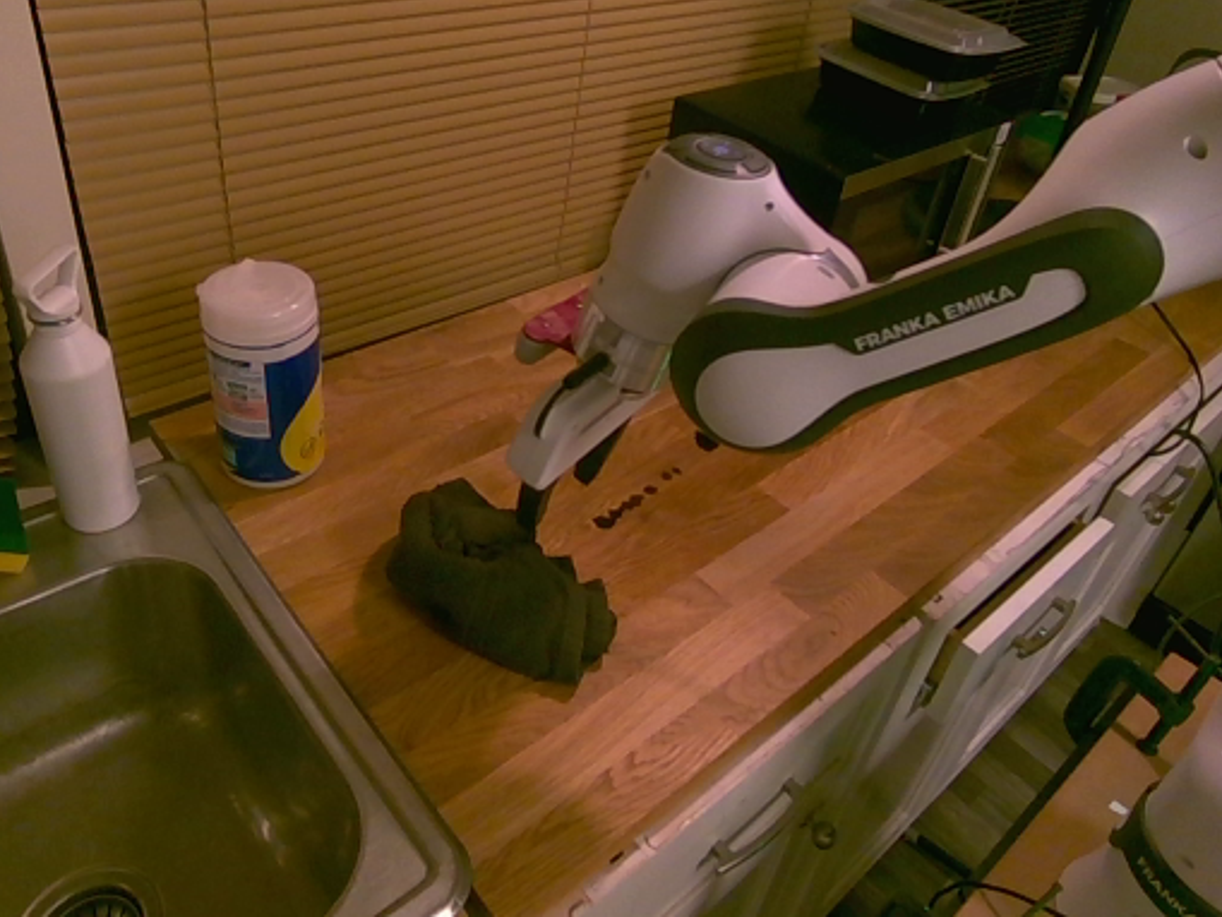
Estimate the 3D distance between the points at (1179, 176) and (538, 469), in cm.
41.5
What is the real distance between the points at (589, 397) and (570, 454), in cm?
5.1
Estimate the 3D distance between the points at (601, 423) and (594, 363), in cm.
6.1
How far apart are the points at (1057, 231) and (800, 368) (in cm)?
14.3
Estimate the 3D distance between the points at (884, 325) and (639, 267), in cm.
17.6
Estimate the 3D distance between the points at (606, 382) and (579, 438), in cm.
4.4
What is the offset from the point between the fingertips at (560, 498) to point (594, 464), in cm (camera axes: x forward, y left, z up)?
1.7, -3.0, 2.7
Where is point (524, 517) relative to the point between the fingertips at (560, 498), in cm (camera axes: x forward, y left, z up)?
-3.6, 3.1, -1.0
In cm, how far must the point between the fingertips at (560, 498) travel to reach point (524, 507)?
5.4
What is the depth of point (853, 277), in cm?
62.2
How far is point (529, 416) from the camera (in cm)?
67.9
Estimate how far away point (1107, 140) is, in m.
0.494
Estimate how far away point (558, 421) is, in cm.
66.7
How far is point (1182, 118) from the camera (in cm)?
47.4
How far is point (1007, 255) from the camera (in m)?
0.484
